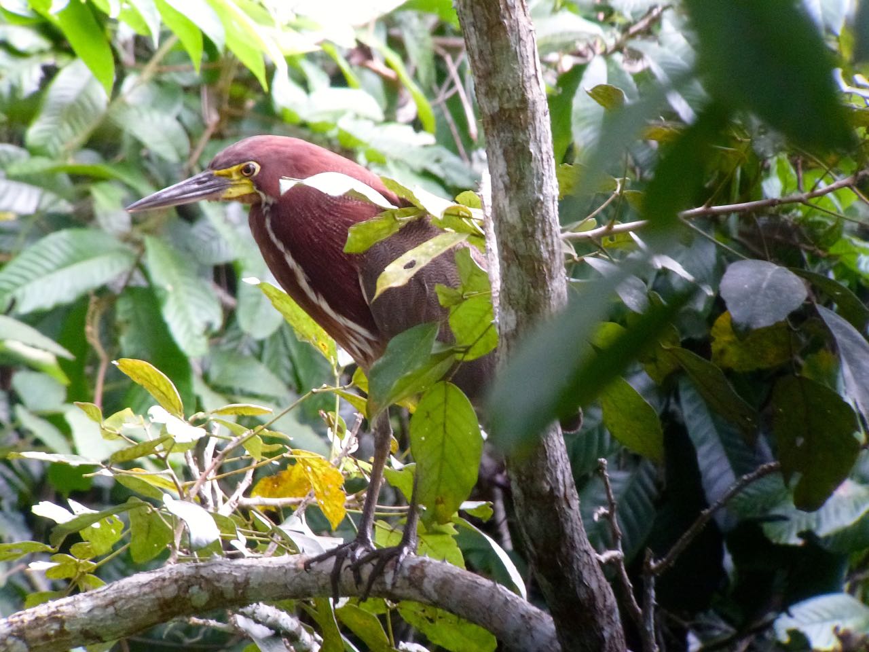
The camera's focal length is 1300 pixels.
**Question:** From where this photo was taken, how far away is the rufescent tiger-heron? Answer in a sentence.
**Answer:** I'd estimate 4.1 feet.

